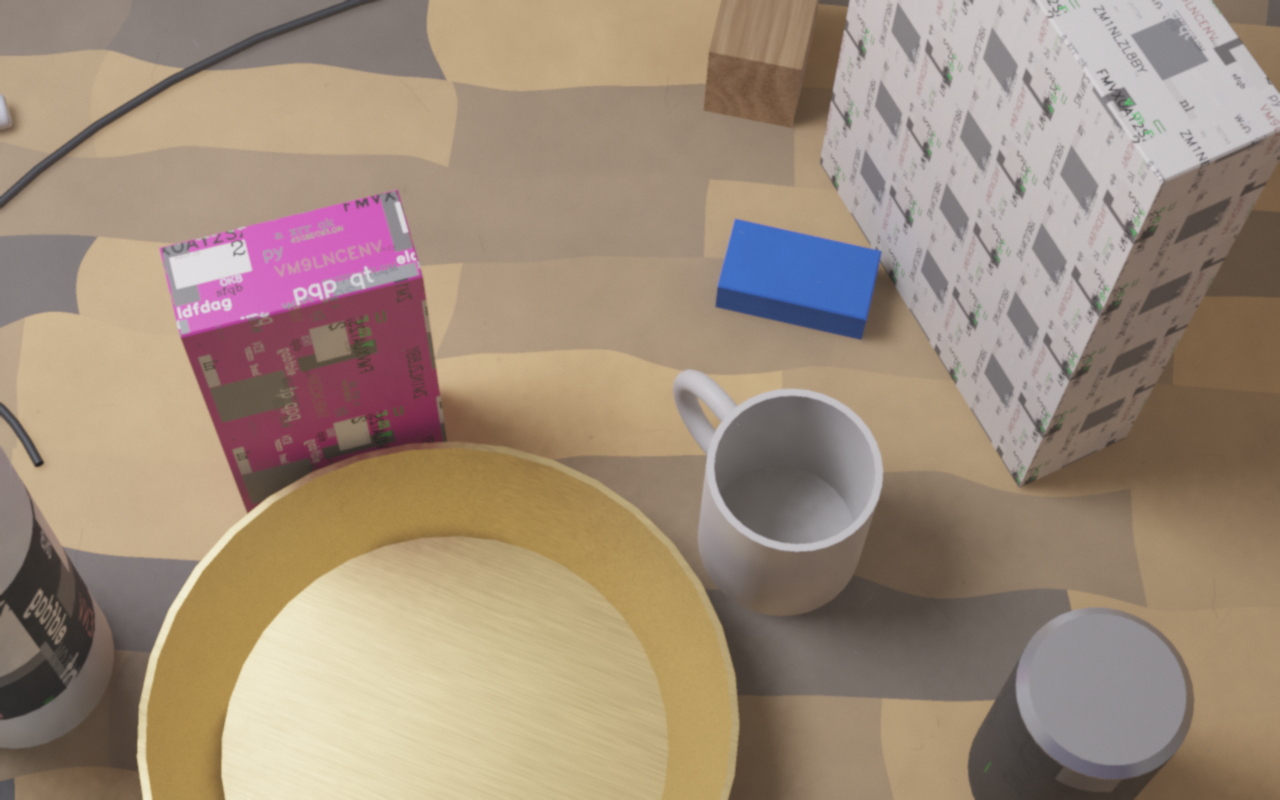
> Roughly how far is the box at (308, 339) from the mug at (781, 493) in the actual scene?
~240 mm
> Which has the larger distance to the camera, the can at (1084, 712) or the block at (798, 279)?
The block
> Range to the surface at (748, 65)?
~1004 mm
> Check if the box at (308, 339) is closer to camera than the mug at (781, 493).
Yes
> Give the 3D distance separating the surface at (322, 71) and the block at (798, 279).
~257 mm
